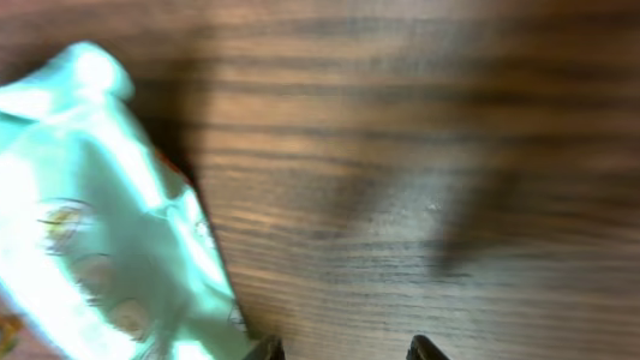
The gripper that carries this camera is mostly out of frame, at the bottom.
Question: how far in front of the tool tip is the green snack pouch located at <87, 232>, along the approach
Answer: 0.018 m along the approach axis.

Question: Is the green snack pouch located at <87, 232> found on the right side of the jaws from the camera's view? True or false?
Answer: false

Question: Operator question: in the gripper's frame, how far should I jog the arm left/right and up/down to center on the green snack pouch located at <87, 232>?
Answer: It's 0.068 m to the left and 0.024 m up.

